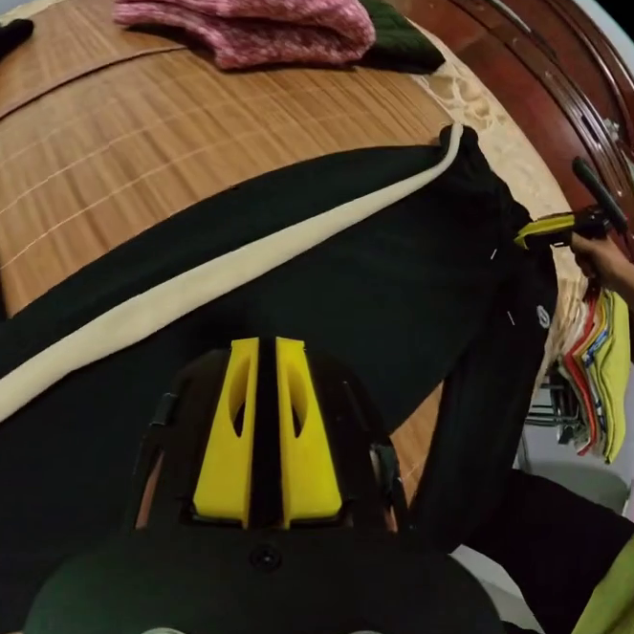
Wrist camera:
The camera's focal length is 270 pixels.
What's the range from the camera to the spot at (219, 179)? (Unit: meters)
approximately 0.233 meters
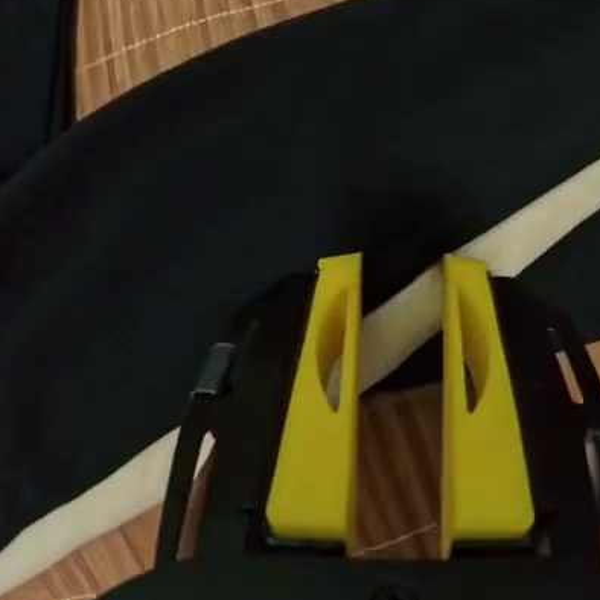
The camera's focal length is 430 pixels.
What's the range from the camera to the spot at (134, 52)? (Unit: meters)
approximately 0.194 meters
